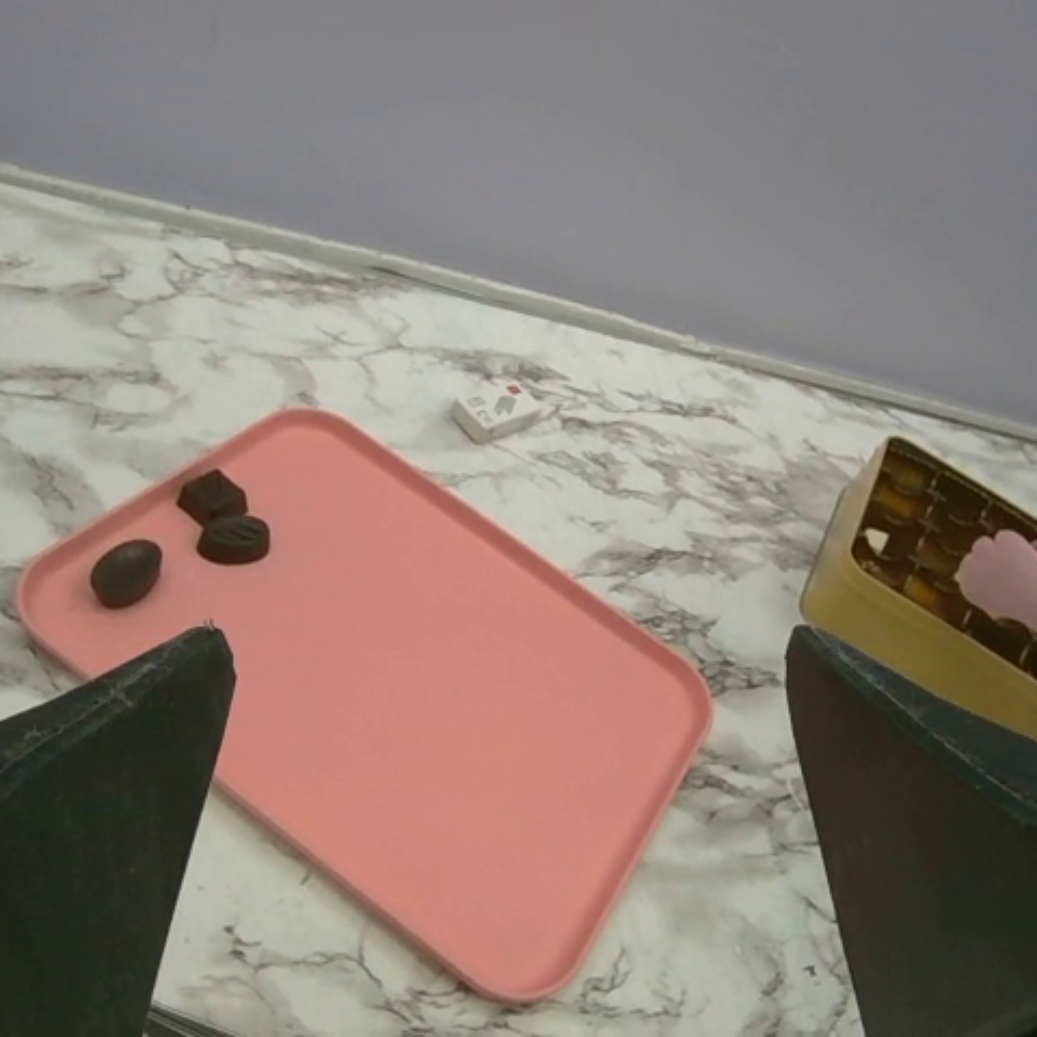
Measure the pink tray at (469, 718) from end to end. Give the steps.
Real span ≈ 31.0 cm
Opposite edges: (151, 489), (634, 867)
Span in pixels = √((634 - 151)² + (867 - 489)²) = 613 px
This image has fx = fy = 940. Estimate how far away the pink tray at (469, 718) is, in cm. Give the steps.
Distance from the camera = focal length × real span / span in pixels = 940 × 31.0 / 613 = 47.5 cm
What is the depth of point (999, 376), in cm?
89.1
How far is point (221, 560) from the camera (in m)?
0.48
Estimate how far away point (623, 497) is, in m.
0.63
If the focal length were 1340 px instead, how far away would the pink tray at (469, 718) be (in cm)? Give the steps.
Distance from the camera = focal length × real span / span in pixels = 1340 × 31.0 / 613 = 67.8 cm
